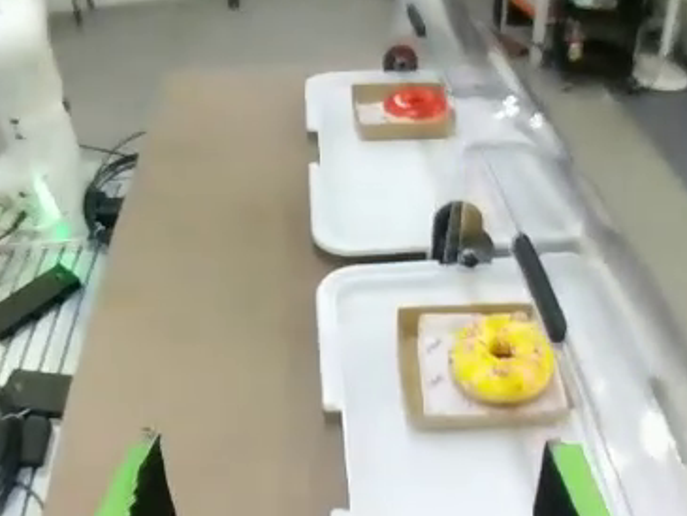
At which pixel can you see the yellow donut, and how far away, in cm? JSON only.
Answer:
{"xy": [499, 358], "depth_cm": 58.0}

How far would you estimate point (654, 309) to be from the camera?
0.60 m

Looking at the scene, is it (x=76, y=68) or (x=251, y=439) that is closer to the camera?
(x=251, y=439)

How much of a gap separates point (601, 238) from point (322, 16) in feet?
11.95

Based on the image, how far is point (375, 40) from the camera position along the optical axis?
3.66m

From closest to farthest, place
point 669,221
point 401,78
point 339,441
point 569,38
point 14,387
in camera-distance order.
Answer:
1. point 339,441
2. point 14,387
3. point 401,78
4. point 669,221
5. point 569,38

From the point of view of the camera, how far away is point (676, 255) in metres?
2.12

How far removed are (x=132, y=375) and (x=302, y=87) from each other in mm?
621

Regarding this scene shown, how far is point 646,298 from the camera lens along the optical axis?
0.61m

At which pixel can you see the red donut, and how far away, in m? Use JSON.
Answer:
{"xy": [418, 100], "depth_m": 0.963}

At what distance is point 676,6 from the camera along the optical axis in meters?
3.06

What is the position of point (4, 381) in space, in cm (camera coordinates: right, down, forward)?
(-44.0, 16.0, 80.2)

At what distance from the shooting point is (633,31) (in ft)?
10.52

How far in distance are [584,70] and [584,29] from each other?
0.24 m

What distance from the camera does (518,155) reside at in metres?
0.64

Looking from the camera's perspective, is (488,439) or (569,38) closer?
(488,439)

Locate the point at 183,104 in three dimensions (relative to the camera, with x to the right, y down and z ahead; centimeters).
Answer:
(-25.8, -25.0, 106.8)

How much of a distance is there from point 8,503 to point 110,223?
501mm

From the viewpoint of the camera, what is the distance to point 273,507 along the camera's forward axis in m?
0.51
